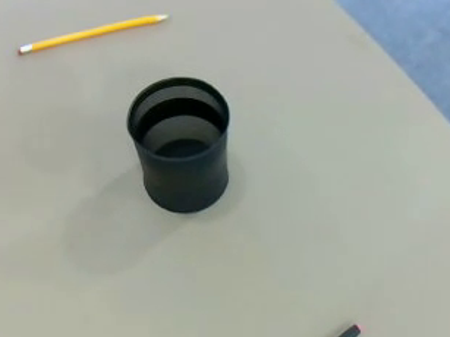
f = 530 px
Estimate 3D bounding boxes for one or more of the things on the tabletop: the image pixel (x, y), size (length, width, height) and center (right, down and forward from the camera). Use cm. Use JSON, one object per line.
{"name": "black cup", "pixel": [178, 126], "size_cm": [8.8, 8.1, 9.3], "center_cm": [-3.7, -1.5, 47.1]}

